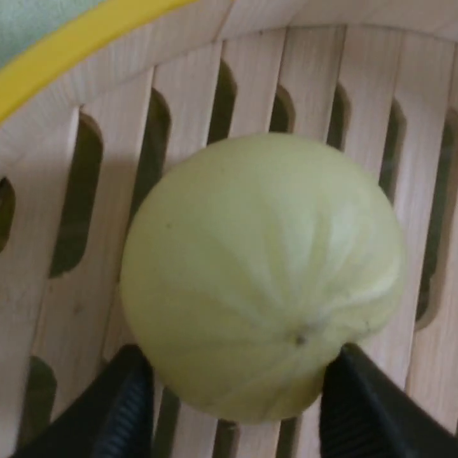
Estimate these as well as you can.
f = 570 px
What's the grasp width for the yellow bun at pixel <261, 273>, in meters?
0.055 m

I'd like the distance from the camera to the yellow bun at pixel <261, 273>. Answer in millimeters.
99 mm

